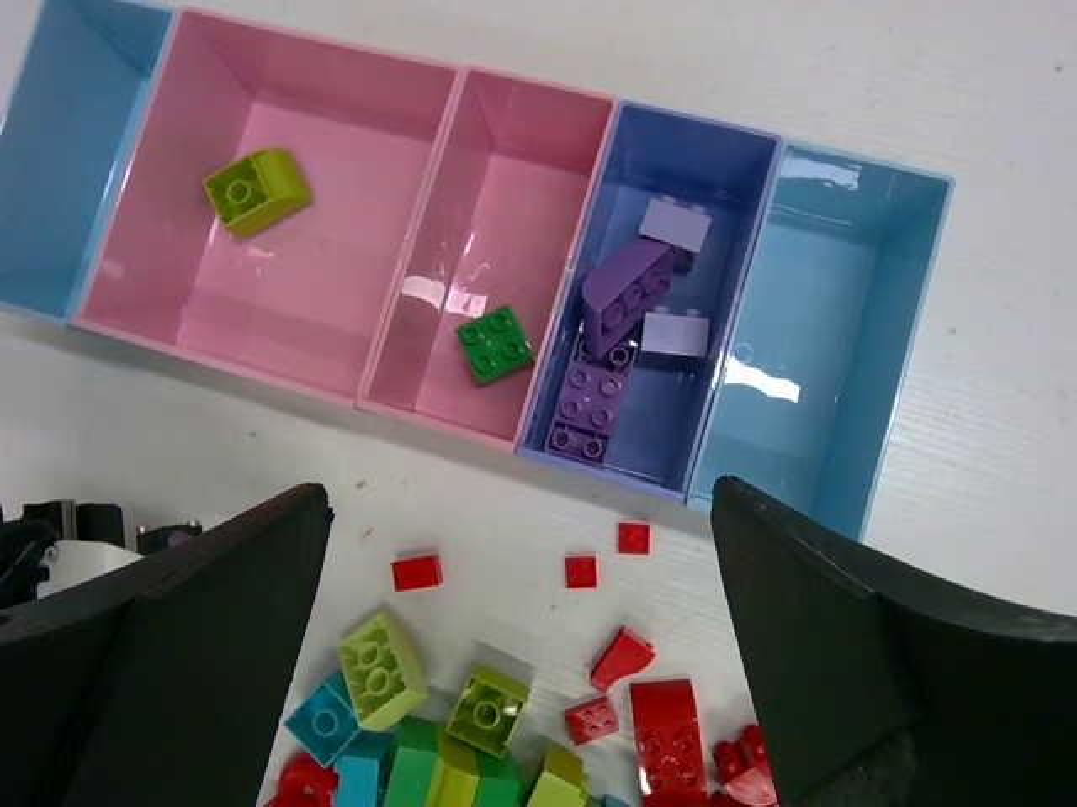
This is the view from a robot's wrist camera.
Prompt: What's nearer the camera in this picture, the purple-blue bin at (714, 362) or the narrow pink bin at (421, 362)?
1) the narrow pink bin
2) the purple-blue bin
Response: 2) the purple-blue bin

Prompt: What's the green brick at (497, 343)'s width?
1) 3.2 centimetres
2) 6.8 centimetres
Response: 1) 3.2 centimetres

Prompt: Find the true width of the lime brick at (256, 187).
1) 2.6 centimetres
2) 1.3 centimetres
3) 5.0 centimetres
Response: 3) 5.0 centimetres

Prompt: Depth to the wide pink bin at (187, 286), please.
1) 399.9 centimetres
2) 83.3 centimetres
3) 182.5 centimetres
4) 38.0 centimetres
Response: 4) 38.0 centimetres

